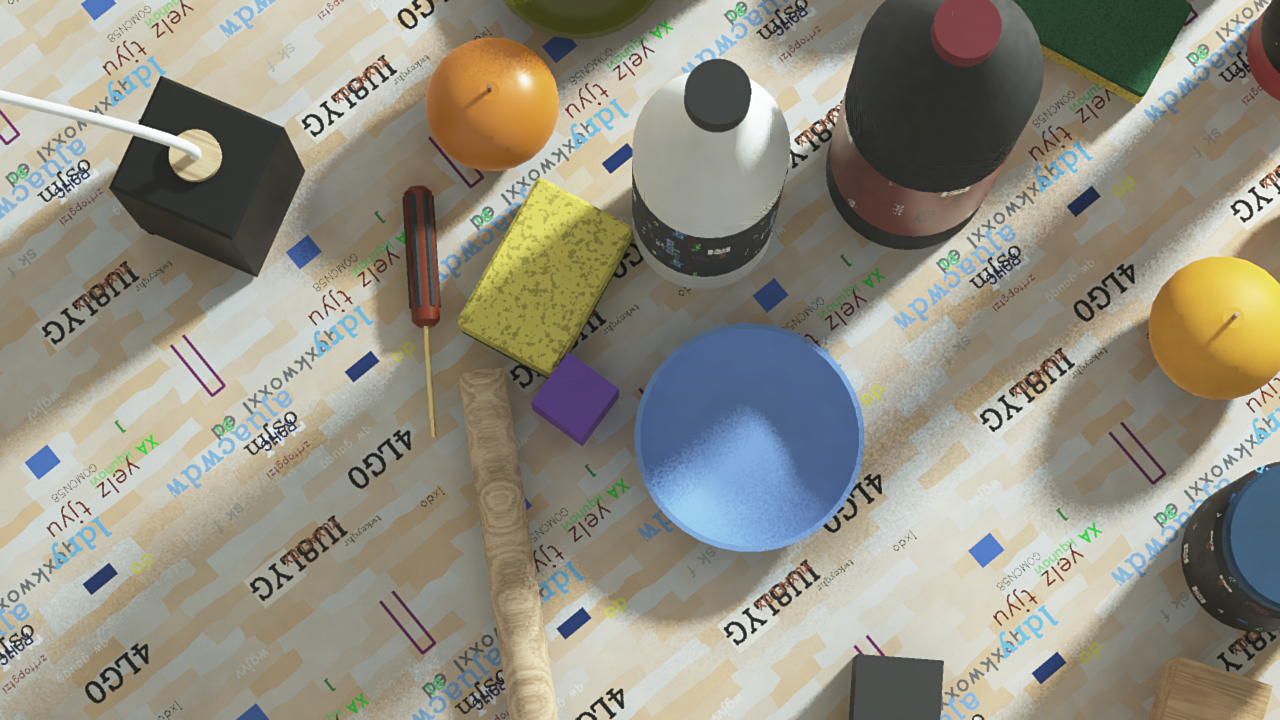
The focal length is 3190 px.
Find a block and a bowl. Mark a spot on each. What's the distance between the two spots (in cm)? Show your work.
Block: at (575, 399), depth ≈ 166.7 cm
Bowl: at (749, 437), depth ≈ 169.4 cm
Gap in the image plane ≈ 9.4 cm
Depth gap = 169.4 − 166.7 = 2.7 cm
Total distance = √(gap in the image plane² + depth gap²) = √(9.4² + 2.7²) = 9.8 cm
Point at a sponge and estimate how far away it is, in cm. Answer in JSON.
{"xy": [1109, 38], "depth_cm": 170.6}
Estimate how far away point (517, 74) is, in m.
1.663
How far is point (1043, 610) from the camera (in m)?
1.685
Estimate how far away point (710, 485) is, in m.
1.690
